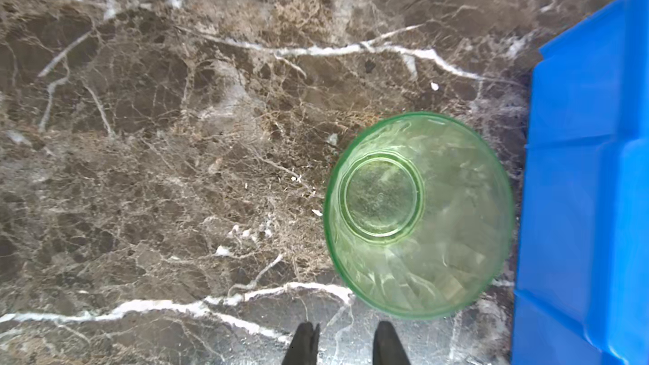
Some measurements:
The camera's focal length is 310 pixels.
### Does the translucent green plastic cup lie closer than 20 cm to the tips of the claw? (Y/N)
Y

